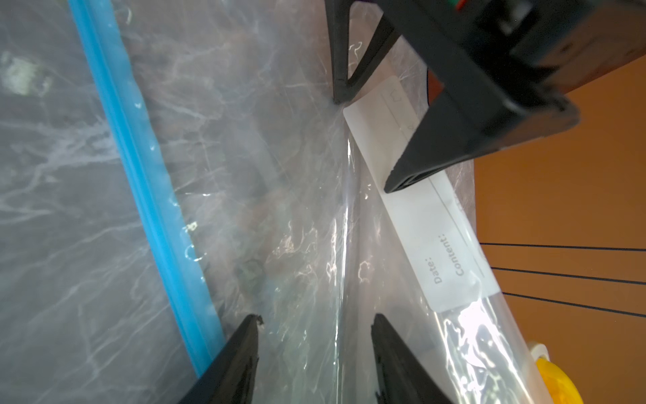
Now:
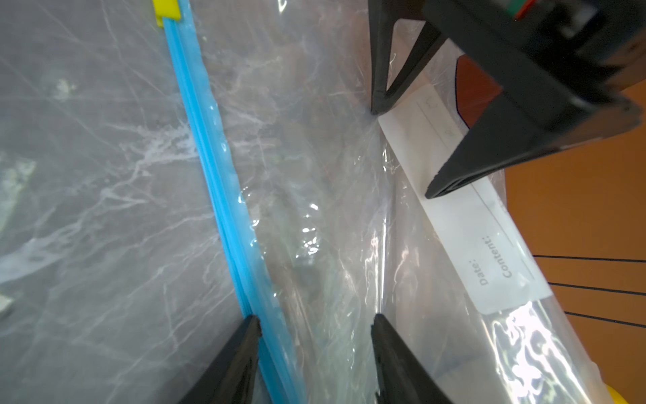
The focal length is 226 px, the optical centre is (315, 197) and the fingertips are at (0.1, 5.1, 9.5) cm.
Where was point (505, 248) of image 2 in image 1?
[459, 247]
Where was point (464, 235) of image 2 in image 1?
[420, 234]
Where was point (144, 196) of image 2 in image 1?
[49, 205]
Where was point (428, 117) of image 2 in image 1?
[392, 111]
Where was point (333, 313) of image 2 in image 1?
[288, 317]
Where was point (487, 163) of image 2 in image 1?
[434, 162]
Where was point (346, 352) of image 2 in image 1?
[301, 354]
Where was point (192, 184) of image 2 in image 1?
[115, 190]
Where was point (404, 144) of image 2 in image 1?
[368, 139]
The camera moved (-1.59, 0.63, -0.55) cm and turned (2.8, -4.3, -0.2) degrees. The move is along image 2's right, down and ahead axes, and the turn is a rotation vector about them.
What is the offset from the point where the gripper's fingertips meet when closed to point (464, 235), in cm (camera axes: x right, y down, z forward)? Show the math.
Same point in image 1: (420, 234)
Lens distortion: small
Corrected for the turn = (420, 234) rotated by (-2.8, 4.3, 0.2) degrees = (442, 248)
Shift in x = 442 − 464 = -22 px
Pixels from centre = 442 − 315 = 127 px
Depth = (focal length × move right − pixels from centre × move ahead) / shift = (226 × (-1.59) − 127 × (-0.55)) / (-22) = (-359.34 − (-69.85)) / (-22) = -289.49 / (-22) = 13.2 cm
Right of the camera = (x − centre x) × depth / focal length = (464 − 315) × 13.2 / 226 = 8.7 cm
Down from the camera = (y − centre y) × depth / focal length = (235 − 197) × 13.2 / 226 = 2.2 cm
From the fingertips = (right, down, depth) − fingertips = (8.7, 2.2, 13.2) − (0.1, 5.1, 9.5) = (8.6, -2.9, 3.7) cm
Would the fingertips close on that exact spot? no
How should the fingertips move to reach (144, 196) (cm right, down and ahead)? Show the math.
Same point in image 1: (49, 205)
Lens distortion: small
Corrected for the turn = (49, 205) rotated by (-2.8, 4.3, 0.2) degrees = (86, 214)
Shift in x = 86 − 144 = -58 px
Pixels from centre = 86 − 315 = -229 px
Depth = (focal length × move right − pixels from centre × move ahead) / shift = (226 × (-1.59) − (-229) × (-0.55)) / (-58) = (-359.34 − 125.95) / (-58) = -485.29 / (-58) = 8.4 cm
Right of the camera = (x − centre x) × depth / focal length = (144 − 315) × 8.4 / 226 = -6.4 cm
Down from the camera = (y − centre y) × depth / focal length = (196 − 197) × 8.4 / 226 = 0.0 cm
From the fingertips = (right, down, depth) − fingertips = (-6.4, 0.0, 8.4) − (0.1, 5.1, 9.5) = (-6.5, -5.1, -1.1) cm
Would the fingertips close on that exact spot? no
